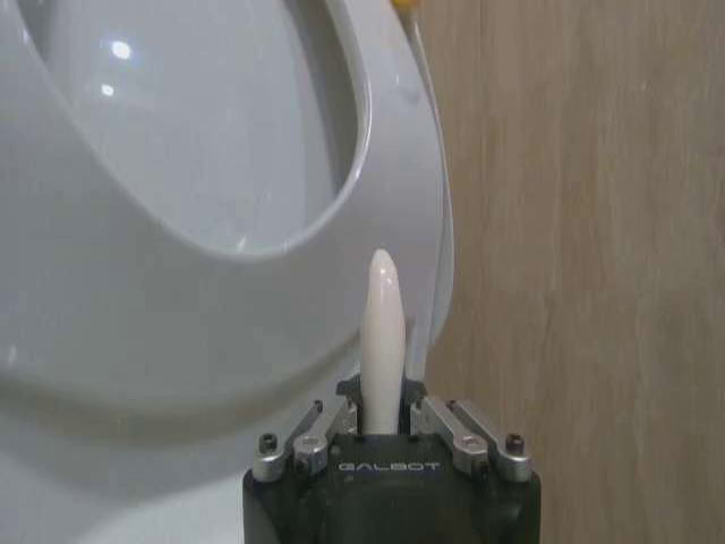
Query: Range to point 395,197, in centimetres? Answer in JSON.
Result: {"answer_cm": 28.4}
Query: Quick one: the toilet brush at 382,341 nearer the lens than point 549,512? Answer in JSON.
Result: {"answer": true}
Query: If I'm looking through this camera, how far away is point 632,117, in centimetres? Answer in JSON.
Result: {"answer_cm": 47.3}
Query: Please compute the straight-line distance between point 682,129 and the toilet brush at 382,341. [centimetres] Answer in JSON.
Result: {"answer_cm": 48.0}
Query: Tell me if point 163,390 is nearer to the camera than 40 centimeters. Answer in JSON.
Result: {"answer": true}
Query: How far is point 69,287 away from point 163,390, in centimetres? Answer in JSON.
Result: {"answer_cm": 6.2}
